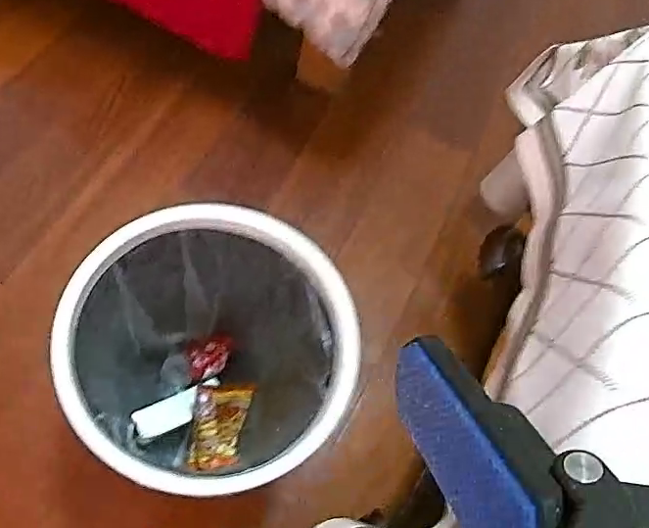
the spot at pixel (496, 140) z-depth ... 979 millimeters
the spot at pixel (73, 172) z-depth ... 796 millimeters
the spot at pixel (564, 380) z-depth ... 396 millimeters
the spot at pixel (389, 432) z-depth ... 740 millimeters
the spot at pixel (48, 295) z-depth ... 715 millimeters
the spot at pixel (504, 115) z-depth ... 1008 millimeters
